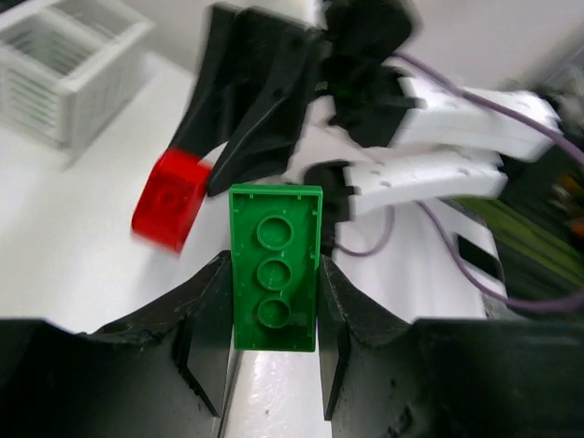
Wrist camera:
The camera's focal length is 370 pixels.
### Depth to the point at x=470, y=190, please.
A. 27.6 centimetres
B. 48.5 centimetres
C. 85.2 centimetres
B

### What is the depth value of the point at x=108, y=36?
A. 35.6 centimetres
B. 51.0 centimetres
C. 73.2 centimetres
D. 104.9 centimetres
B

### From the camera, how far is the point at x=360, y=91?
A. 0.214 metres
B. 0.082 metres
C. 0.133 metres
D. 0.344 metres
D

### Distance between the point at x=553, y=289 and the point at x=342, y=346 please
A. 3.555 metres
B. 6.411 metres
A

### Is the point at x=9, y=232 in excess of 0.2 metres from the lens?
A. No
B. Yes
B

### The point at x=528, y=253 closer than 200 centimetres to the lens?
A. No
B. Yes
A

